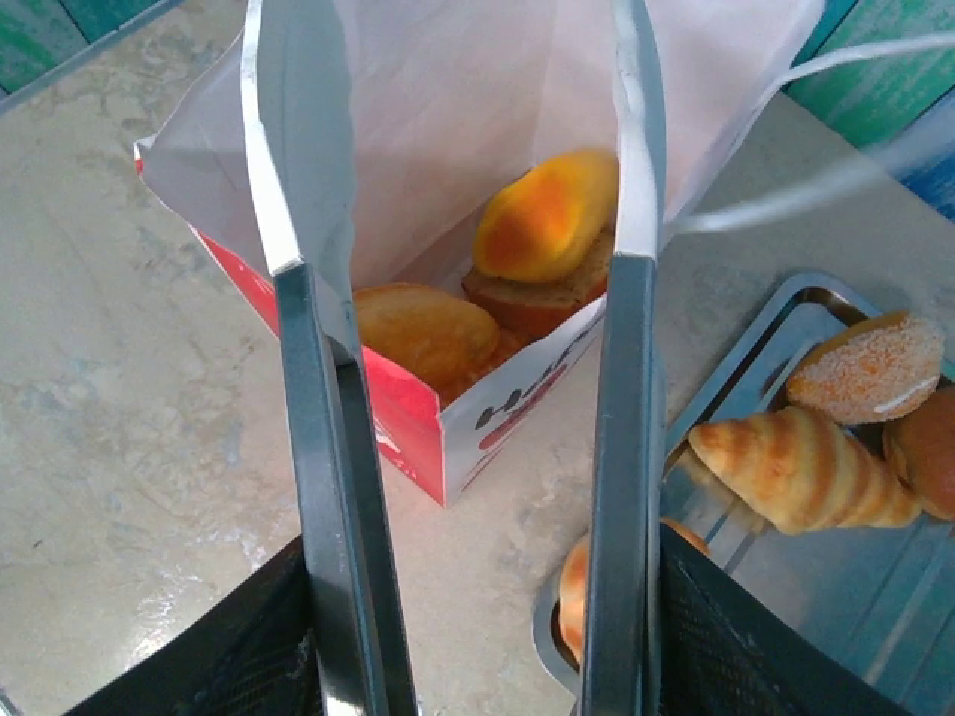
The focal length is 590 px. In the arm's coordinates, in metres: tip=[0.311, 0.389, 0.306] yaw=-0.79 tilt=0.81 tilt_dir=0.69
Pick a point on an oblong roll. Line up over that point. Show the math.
Oblong roll: pixel (545, 217)
Going straight down, the gripper lands at: (448, 549)
Offset right in the picture ≈ 0.047 m
Offset up in the picture ≈ 0.166 m
Picture right, in the arm's axes = (cos(yaw), sin(yaw)) = (cos(-0.79), sin(-0.79)) = (0.704, -0.710)
Picture up, in the arm's axes = (-sin(yaw), cos(yaw)) = (0.710, 0.704)
Move = offset right × picture right + offset up × picture up = 0.047 × (0.704, -0.710) + 0.166 × (0.710, 0.704) = (0.151, 0.083) m
Target = tip + move = (0.311, 0.389) + (0.151, 0.083) = (0.462, 0.472) m
Distance to move = √(0.151² + 0.083²) = 0.172 m
Already lined up (within 0.02 m)? 0.172 ≥ 0.02, so no
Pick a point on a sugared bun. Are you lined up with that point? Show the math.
Sugared bun: pixel (873, 367)
Going straight down, the gripper lands at: (448, 549)
Offset right in the picture ≈ 0.271 m
Offset up in the picture ≈ 0.109 m
Picture right, in the arm's axes = (cos(yaw), sin(yaw)) = (cos(-0.79), sin(-0.79)) = (0.704, -0.710)
Picture up, in the arm's axes = (-sin(yaw), cos(yaw)) = (0.710, 0.704)
Move = offset right × picture right + offset up × picture up = 0.271 × (0.704, -0.710) + 0.109 × (0.710, 0.704) = (0.268, -0.116) m
Target = tip + move = (0.311, 0.389) + (0.268, -0.116) = (0.579, 0.273) m
Distance to move = √(0.268² + (-0.116)²) = 0.292 m
Lined up (within 0.02 m)? 0.292 ≥ 0.02, so no
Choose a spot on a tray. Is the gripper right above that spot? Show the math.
Tray: pixel (836, 582)
Going straight down, the gripper lands at: (448, 549)
Offset right in the picture ≈ 0.257 m
Offset up in the picture ≈ -0.023 m
Picture right, in the arm's axes = (cos(yaw), sin(yaw)) = (cos(-0.79), sin(-0.79)) = (0.704, -0.710)
Picture up, in the arm's axes = (-sin(yaw), cos(yaw)) = (0.710, 0.704)
Move = offset right × picture right + offset up × picture up = 0.257 × (0.704, -0.710) + (-0.023) × (0.710, 0.704) = (0.165, -0.199) m
Target = tip + move = (0.311, 0.389) + (0.165, -0.199) = (0.476, 0.190) m
Distance to move = √(0.165² + (-0.199)²) = 0.259 m
Lined up (within 0.02 m)? 0.259 ≥ 0.02, so no
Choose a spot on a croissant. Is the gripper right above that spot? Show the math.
Croissant: pixel (791, 466)
Going straight down, the gripper lands at: (448, 549)
Offset right in the picture ≈ 0.209 m
Offset up in the picture ≈ 0.048 m
Picture right, in the arm's axes = (cos(yaw), sin(yaw)) = (cos(-0.79), sin(-0.79)) = (0.704, -0.710)
Picture up, in the arm's axes = (-sin(yaw), cos(yaw)) = (0.710, 0.704)
Move = offset right × picture right + offset up × picture up = 0.209 × (0.704, -0.710) + 0.048 × (0.710, 0.704) = (0.181, -0.115) m
Target = tip + move = (0.311, 0.389) + (0.181, -0.115) = (0.492, 0.274) m
Distance to move = √(0.181² + (-0.115)²) = 0.214 m
Lined up (within 0.02 m)? 0.214 ≥ 0.02, so no
